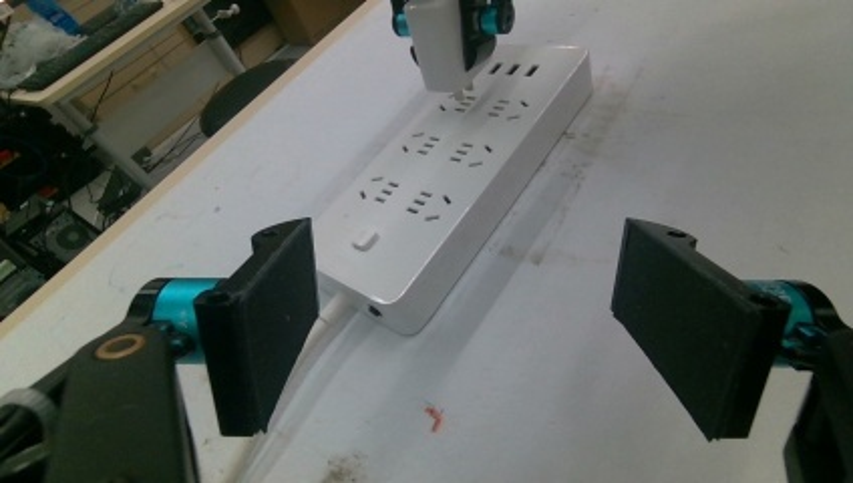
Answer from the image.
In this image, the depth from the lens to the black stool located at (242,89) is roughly 46.5 inches.
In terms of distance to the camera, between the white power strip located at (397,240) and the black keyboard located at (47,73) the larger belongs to the black keyboard.
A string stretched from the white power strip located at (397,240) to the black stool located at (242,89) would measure 45.2 inches.
